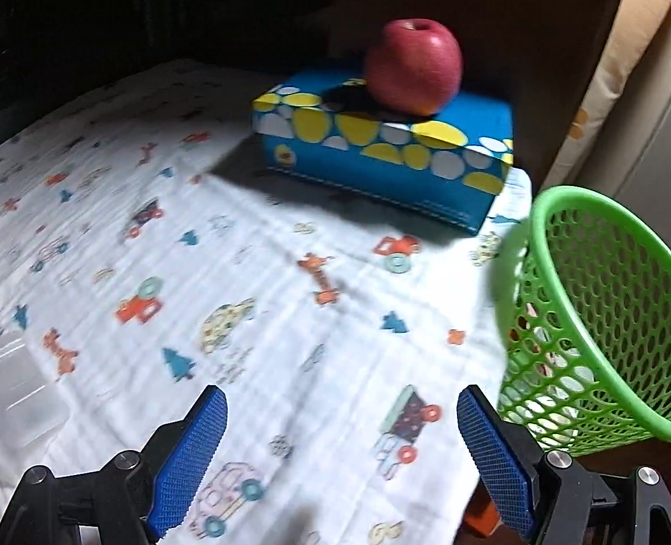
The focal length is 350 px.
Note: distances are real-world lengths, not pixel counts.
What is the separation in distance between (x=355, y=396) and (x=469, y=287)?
4.94 inches

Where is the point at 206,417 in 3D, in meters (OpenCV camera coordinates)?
(-0.040, 0.044, 0.096)

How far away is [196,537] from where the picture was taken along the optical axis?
14.0cm

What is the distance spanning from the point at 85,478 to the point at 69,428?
16.7cm

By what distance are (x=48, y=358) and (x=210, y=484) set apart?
0.538 ft

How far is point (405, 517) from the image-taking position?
15.3 centimetres

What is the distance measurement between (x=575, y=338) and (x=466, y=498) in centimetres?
11.6

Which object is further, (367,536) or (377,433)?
(377,433)

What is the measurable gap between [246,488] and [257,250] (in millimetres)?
178

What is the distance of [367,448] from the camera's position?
18.1 centimetres

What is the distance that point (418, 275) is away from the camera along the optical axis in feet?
0.864

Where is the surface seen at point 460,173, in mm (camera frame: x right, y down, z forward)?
(96, -77, 252)

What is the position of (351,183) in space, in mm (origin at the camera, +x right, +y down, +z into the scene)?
(14, -81, 313)

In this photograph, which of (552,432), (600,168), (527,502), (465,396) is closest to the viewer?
(527,502)

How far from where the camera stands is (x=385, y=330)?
0.232m

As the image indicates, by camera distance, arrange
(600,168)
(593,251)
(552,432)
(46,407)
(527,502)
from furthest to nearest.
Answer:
(600,168) > (593,251) > (552,432) > (46,407) > (527,502)

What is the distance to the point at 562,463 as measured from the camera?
0.207ft

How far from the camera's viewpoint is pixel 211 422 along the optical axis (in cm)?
9.8

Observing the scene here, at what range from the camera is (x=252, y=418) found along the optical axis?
191 mm

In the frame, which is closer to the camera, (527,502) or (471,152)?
(527,502)

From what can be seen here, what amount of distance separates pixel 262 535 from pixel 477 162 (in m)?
0.283

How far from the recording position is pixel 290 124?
282mm

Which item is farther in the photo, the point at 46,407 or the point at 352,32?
the point at 352,32
